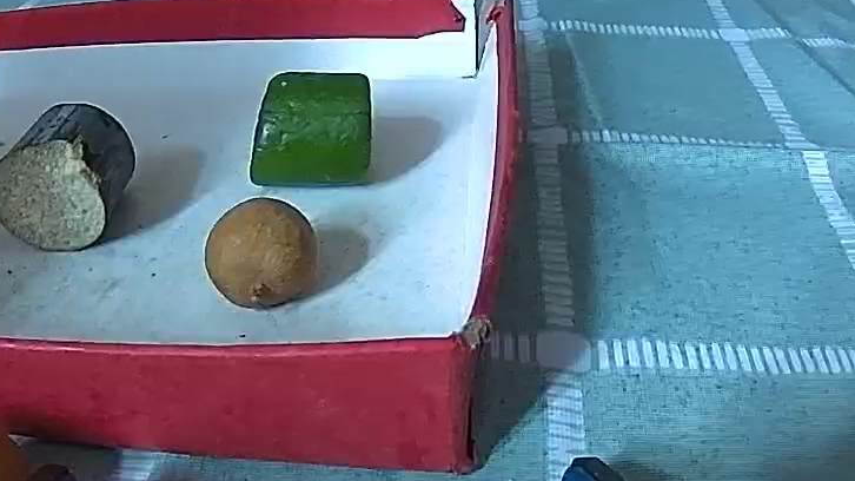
Estimate the dark cut cylinder at x=58, y=188's real width, not how big it looks in the image.
Answer:
4.3 cm.
is the small brown round fruit at x=260, y=251 over 1.3 cm wide
Answer:
Yes.
What's the as-the-crow-flies distance from the green checked bedspread at x=830, y=272 to the small brown round fruit at x=260, y=251?
Answer:
15.1 cm.
camera to the dark cut cylinder at x=58, y=188 distance pls
Answer:
22.9 cm.
